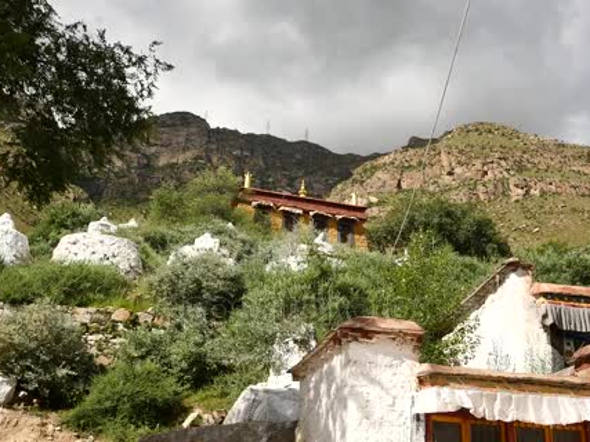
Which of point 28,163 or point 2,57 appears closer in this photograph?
point 2,57

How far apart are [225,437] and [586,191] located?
2924 inches

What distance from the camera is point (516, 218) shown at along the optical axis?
69.5m

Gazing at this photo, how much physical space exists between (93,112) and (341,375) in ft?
20.0

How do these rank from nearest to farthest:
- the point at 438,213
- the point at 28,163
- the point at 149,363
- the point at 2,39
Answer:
the point at 2,39 → the point at 28,163 → the point at 149,363 → the point at 438,213

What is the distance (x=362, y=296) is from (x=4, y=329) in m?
9.79

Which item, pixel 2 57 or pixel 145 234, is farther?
pixel 145 234

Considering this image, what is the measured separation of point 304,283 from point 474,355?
6.40 m

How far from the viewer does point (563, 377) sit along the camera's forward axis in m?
9.77

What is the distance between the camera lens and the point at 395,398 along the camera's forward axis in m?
9.31

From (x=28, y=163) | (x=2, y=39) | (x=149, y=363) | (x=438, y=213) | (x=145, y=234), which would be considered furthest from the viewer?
(x=438, y=213)

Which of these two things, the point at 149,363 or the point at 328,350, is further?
the point at 149,363

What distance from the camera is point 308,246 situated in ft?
84.1

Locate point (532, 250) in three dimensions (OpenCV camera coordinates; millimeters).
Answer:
(14011, 1754, 41105)

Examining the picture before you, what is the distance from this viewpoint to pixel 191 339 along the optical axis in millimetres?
19116

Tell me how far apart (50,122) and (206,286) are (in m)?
11.6

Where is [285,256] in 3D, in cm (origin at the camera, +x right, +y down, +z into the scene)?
(-39, 141, 2778)

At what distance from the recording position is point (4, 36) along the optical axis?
9.11 m

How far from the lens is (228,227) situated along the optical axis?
3512cm

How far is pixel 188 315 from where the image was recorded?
21053mm

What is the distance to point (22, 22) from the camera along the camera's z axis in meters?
11.1

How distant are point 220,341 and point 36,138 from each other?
9610 mm

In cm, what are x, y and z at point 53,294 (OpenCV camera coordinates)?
(-769, 235, 2212)
